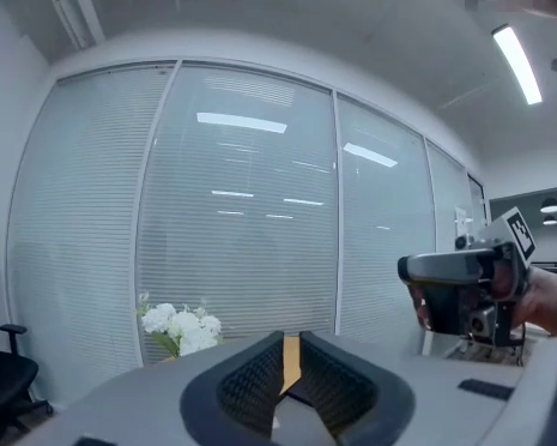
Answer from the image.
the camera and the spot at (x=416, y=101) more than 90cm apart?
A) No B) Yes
B
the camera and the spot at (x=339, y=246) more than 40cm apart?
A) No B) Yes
B
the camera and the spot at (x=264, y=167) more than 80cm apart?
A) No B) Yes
B
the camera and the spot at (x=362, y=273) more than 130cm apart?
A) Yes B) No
B
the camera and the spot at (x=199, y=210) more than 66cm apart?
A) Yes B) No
A
